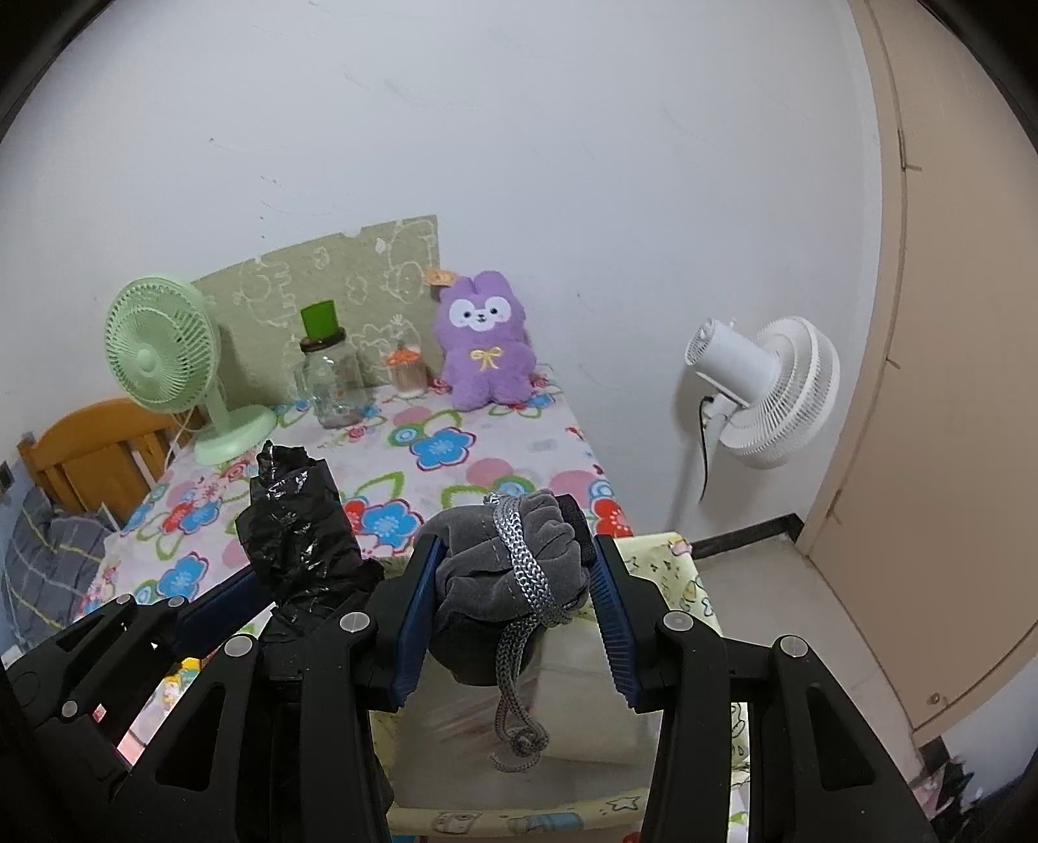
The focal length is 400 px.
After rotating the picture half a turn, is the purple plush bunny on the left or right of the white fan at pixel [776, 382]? Right
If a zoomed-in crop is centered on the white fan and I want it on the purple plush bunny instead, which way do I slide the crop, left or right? Left
